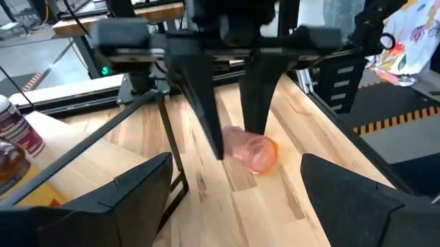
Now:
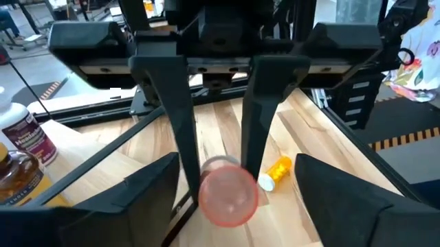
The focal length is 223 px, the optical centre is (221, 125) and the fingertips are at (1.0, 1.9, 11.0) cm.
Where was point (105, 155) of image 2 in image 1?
[92, 142]
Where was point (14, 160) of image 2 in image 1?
[1, 150]
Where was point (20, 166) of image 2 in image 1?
[6, 156]
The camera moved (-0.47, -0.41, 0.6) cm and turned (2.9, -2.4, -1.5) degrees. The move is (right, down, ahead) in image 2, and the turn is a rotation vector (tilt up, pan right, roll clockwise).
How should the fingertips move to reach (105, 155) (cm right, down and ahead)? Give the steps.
Same point in image 1: (92, 142)
Lens distortion: small
Without the rotation = (92, 142) rotated by (-2.9, 2.4, 1.5) degrees = (103, 150)
Parallax in y = 150 − 155 = -5 px, too small to triangulate
Depth ≈ 17.6 cm
Right of the camera = (x − centre x) × depth ÷ focal length = (105 − 221) × 17.6 ÷ 223 = -9.2 cm
Down from the camera = (y − centre y) × depth ÷ focal length = (155 − 125) × 17.6 ÷ 223 = 2.4 cm
From the fingertips = (right, down, depth) − fingertips = (-9.2, 2.4, 17.6) − (1.0, 1.9, 11.0) = (-10.2, 0.5, 6.6) cm
Between the fingers? no
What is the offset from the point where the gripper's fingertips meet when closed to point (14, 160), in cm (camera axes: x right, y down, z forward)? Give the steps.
Same point in image 1: (1, 150)
Lens distortion: small
Without the rotation = (1, 150) rotated by (-2.9, 2.4, 1.5) degrees = (17, 155)
Parallax in y = 155 − 160 = -5 px, too small to triangulate
Depth ≈ 21.6 cm
Right of the camera ≈ -20.3 cm
Down from the camera ≈ 3.5 cm
From the fingertips = (right, down, depth) − fingertips = (-20.3, 3.5, 21.6) − (1.0, 1.9, 11.0) = (-21.3, 1.6, 10.6) cm
Between the fingers? no
